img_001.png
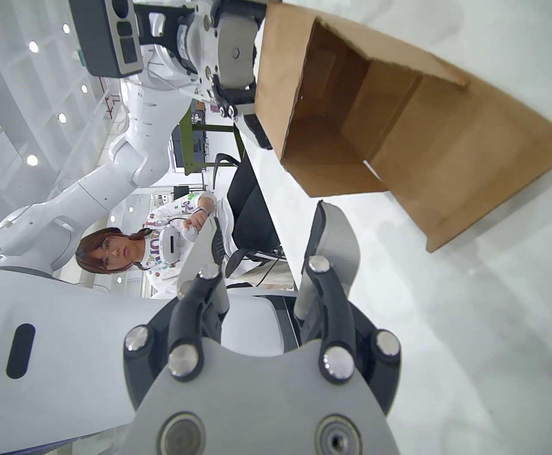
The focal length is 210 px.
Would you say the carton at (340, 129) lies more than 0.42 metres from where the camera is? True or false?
False.
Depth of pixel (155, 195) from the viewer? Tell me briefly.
The camera is 5.186 metres from pixel (155, 195).
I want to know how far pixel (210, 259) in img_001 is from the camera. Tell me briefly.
Estimated at 0.095 metres.
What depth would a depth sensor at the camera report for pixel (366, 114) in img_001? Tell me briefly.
Roughly 0.161 metres from the viewpoint.
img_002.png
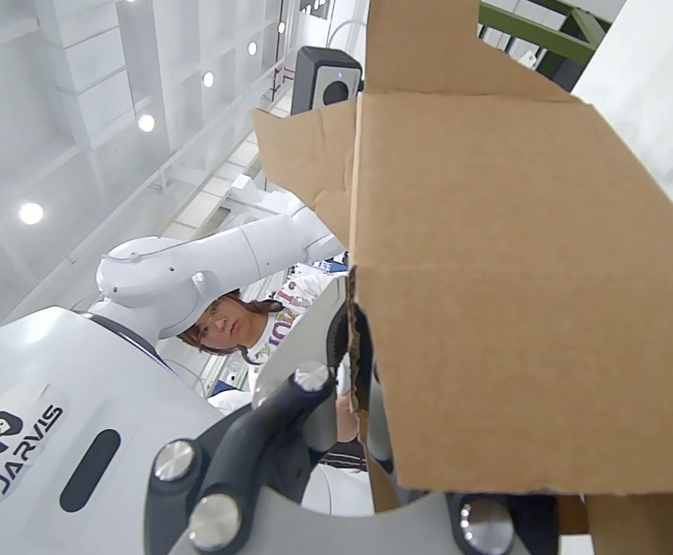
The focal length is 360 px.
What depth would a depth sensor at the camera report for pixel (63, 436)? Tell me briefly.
Roughly 0.312 metres.
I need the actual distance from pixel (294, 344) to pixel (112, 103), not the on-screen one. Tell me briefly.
It comes to 5.613 metres.
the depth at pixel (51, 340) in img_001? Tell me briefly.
0.264 metres, roughly.
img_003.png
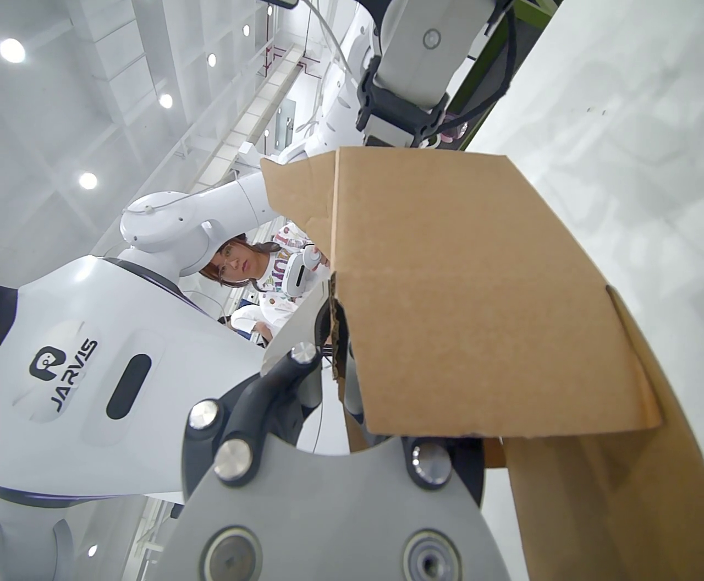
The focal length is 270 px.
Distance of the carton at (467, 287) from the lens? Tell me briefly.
Approximately 0.071 metres.
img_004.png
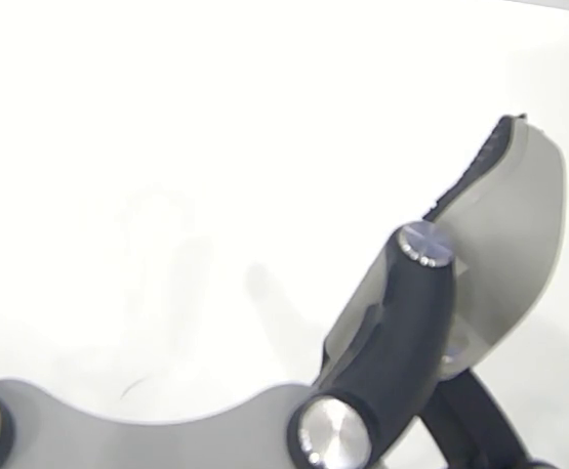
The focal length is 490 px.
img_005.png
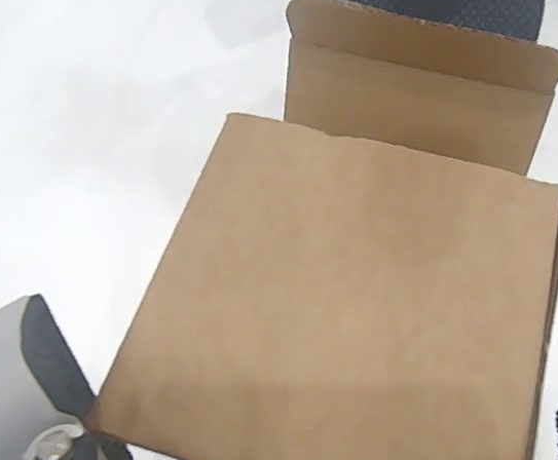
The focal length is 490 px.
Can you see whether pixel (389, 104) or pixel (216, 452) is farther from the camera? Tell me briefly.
Farther: pixel (389, 104)
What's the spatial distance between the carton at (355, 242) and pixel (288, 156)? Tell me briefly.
Roughly 0.028 metres.
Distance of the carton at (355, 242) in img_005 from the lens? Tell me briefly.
Maybe 0.107 metres.
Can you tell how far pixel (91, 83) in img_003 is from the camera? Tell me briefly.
That's 3.289 metres.
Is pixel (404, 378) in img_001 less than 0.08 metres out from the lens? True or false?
False.
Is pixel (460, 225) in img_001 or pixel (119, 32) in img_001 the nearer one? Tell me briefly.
Going with pixel (460, 225) in img_001.
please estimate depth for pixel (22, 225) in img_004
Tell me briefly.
Pixel (22, 225) in img_004 sits about 0.368 metres away.
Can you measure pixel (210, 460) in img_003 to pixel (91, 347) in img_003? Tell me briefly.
I get 0.306 metres.
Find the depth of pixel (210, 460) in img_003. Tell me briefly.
0.060 metres, roughly.
